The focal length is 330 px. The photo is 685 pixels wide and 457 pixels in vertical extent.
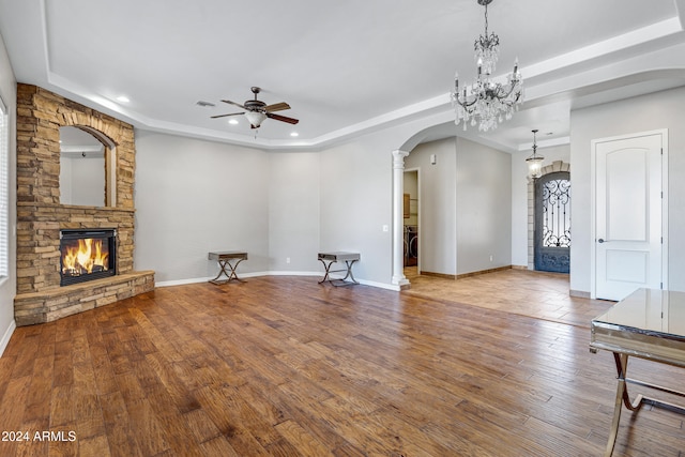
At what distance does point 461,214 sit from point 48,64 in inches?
268

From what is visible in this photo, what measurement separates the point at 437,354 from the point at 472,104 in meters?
2.35

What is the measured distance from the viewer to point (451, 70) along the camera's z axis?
3.82 meters

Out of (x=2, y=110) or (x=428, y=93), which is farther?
(x=428, y=93)

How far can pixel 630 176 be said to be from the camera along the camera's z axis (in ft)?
15.2

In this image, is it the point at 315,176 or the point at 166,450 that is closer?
the point at 166,450

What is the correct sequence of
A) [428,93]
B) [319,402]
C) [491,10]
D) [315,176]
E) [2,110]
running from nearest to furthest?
[319,402], [491,10], [2,110], [428,93], [315,176]

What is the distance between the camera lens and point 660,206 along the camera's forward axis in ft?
14.4

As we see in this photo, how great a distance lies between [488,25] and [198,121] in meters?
4.74

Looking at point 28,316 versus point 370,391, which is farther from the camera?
point 28,316

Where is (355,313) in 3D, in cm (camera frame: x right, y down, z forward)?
(17, 110, 433)

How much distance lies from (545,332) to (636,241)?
2350 mm

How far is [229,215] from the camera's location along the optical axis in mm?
6906

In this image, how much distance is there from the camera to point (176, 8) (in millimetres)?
2732

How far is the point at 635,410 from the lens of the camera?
80.3 inches

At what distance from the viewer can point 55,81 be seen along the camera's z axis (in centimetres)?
400

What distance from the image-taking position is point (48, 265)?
422 centimetres

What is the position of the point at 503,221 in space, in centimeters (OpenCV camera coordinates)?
(397, -18, 821)

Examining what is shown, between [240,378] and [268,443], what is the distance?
839 mm

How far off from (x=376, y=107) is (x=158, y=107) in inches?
131

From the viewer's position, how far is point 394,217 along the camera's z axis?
19.3ft

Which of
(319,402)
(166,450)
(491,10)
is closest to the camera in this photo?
(166,450)

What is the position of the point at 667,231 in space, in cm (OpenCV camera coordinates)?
(421, 4, 432)
